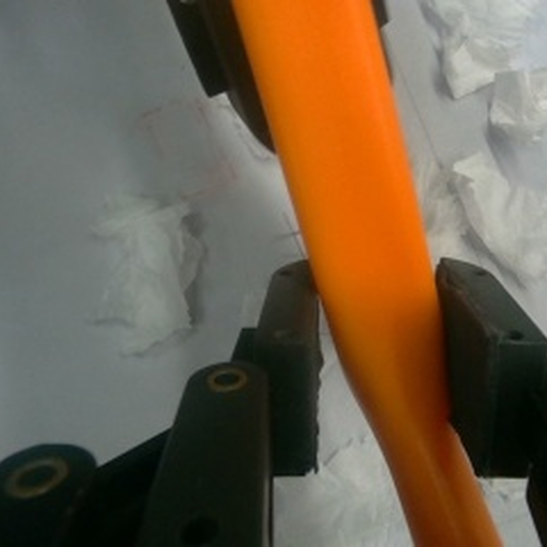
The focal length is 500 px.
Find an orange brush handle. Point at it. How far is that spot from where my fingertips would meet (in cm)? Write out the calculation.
Where the fingertips would meet: pixel (373, 301), depth ≈ 11.2 cm
Orange brush handle: pixel (313, 46), depth ≈ 7.7 cm
Ahead = object depth - fingertip depth = 7.7 - 11.2 = -3.5 cm
Right of the fingertips ≈ -1.2 cm
Down from the fingertips ≈ -4.2 cm
Straight-line distance = sqrt(ahead^2 + right^2 + down^2) = sqrt((-3.5)^2 + (-1.2)^2 + (-4.2)^2) = 5.6 cm
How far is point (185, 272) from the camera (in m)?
0.18
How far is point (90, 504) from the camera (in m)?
0.06
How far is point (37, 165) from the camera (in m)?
0.19
